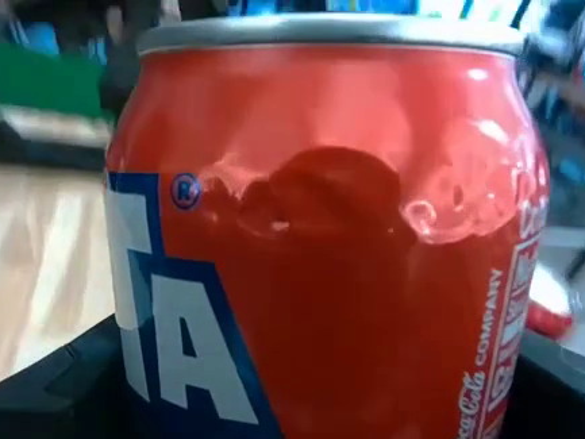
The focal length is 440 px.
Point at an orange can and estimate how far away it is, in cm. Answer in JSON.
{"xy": [327, 166], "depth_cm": 5.4}
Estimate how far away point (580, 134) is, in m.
3.178
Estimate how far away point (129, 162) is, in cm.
6.3
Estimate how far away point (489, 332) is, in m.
0.061
